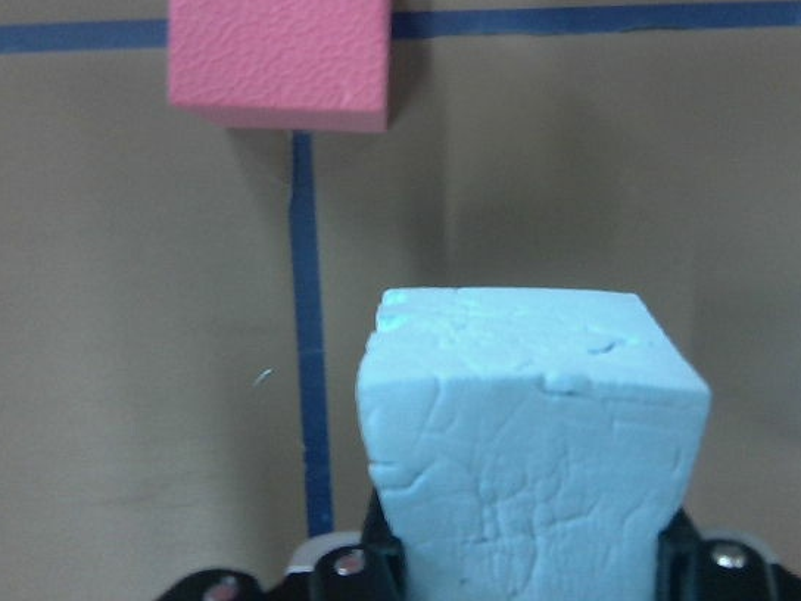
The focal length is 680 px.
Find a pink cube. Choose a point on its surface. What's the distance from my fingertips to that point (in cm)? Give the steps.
Where the fingertips would meet: pixel (514, 495), depth ≈ 16.0 cm
Pink cube: pixel (283, 3), depth ≈ 19.4 cm
Forward = object depth - fingertip depth = 19.4 - 16.0 = 3.4 cm
Right of the fingertips ≈ -6.3 cm
Down from the fingertips ≈ -12.8 cm
Total distance = √(forward² + right² + down²) = √(3.4² + (-6.3)² + (-12.8)²) = 14.7 cm
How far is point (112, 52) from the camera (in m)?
0.244
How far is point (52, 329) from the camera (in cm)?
24.8
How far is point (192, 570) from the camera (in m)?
0.260
